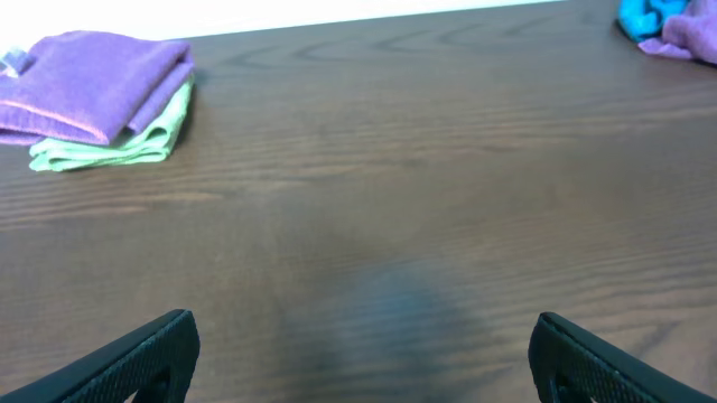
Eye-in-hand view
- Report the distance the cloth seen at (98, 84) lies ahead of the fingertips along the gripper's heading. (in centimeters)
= 27.0
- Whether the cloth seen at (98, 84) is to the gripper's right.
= no
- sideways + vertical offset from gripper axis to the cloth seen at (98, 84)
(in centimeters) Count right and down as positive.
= (-23.9, -2.5)
